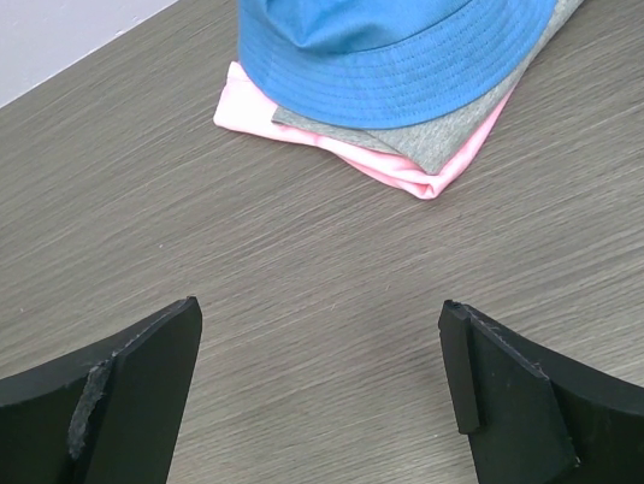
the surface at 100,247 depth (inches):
16.3
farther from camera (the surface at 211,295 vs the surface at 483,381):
surface at 211,295
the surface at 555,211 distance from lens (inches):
11.3
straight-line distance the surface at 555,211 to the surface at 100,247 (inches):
14.2
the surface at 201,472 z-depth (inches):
12.2
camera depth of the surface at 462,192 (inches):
12.3
